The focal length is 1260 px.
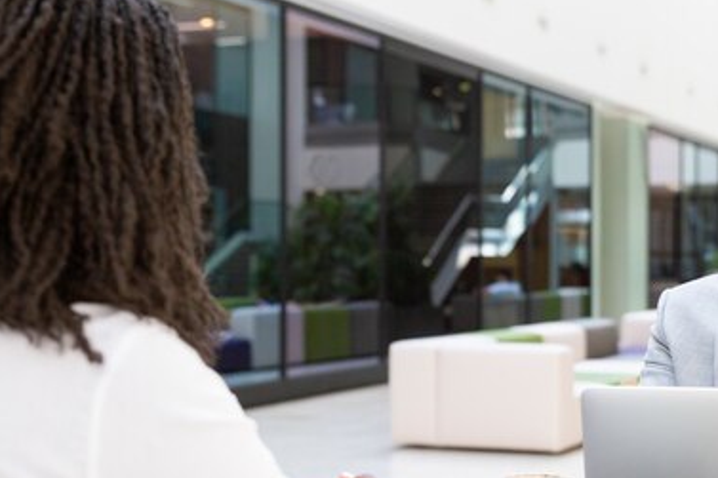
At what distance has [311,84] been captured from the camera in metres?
10.2

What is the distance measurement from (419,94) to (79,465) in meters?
10.9

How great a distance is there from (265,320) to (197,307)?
28.1 feet

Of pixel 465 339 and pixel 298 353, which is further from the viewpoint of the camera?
pixel 298 353

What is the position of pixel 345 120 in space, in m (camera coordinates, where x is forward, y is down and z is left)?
(10.76, -1.00, 0.11)

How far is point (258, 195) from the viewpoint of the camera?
31.1 feet

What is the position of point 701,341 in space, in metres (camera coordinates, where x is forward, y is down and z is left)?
(2.20, 0.18, -0.61)

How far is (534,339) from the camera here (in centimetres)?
925

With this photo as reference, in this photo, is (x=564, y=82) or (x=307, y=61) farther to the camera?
(x=564, y=82)

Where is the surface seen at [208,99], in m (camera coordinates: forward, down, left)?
(8.91, -0.96, 1.04)

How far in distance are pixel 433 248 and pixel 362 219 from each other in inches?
55.8

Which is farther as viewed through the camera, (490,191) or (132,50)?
(490,191)

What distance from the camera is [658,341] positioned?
7.58 ft

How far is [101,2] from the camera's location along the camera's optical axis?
102 cm

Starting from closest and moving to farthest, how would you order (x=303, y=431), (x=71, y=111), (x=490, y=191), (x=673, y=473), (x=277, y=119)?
(x=71, y=111)
(x=673, y=473)
(x=303, y=431)
(x=277, y=119)
(x=490, y=191)

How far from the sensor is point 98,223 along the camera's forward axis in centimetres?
98

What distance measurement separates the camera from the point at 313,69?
10.2 meters

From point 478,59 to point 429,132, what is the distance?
872mm

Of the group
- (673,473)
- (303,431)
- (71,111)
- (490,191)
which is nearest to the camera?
(71,111)

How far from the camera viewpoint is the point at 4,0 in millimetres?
990

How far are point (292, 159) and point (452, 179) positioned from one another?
117 inches

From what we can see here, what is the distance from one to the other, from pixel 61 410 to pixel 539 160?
544 inches

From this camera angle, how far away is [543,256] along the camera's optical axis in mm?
14566
